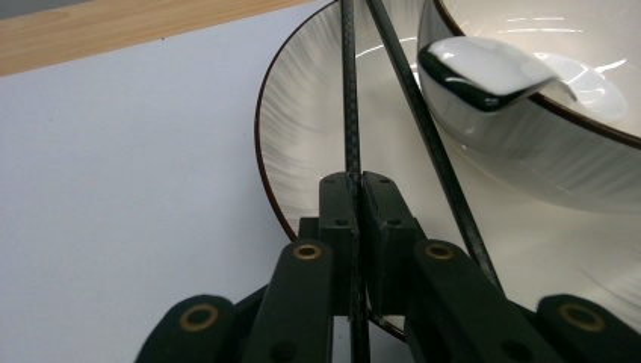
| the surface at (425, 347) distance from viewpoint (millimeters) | 67 |
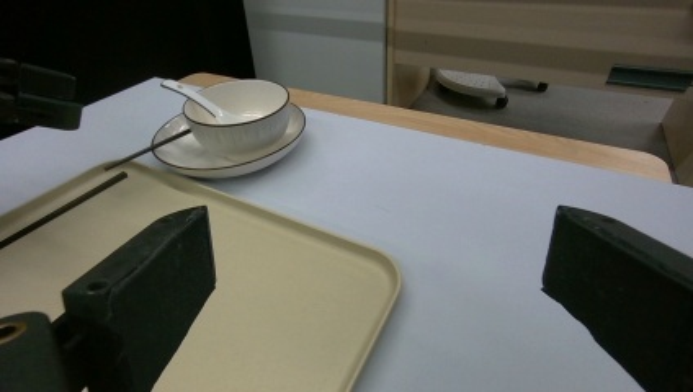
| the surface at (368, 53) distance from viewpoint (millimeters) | 1483 |
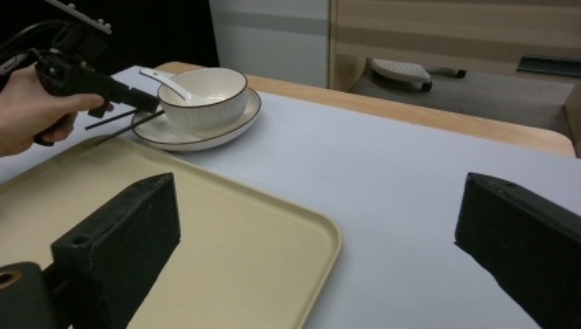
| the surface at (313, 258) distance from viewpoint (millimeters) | 255 |
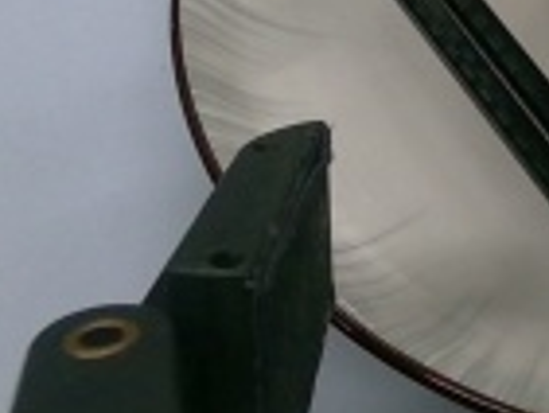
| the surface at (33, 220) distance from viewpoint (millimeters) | 179 |
